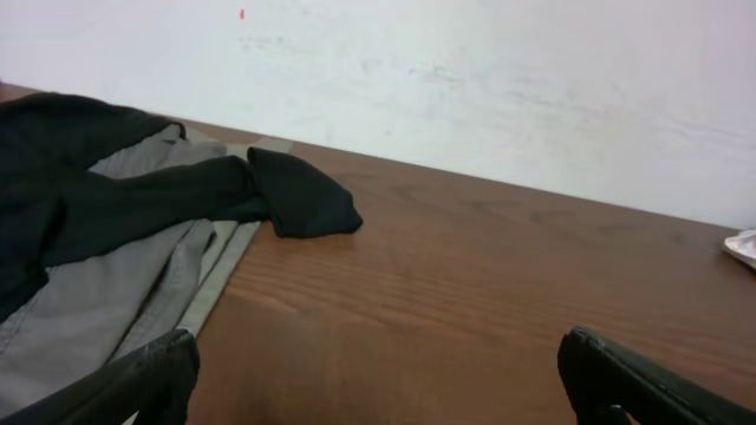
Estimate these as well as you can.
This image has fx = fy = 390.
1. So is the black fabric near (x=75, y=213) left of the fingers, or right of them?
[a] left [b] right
[a] left
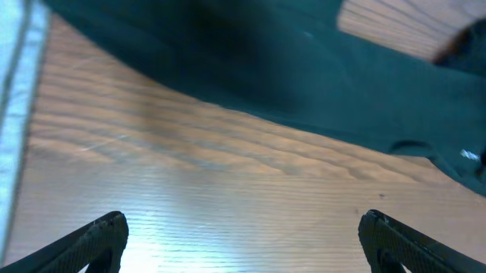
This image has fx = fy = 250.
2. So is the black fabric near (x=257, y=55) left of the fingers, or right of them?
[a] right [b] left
[a] right
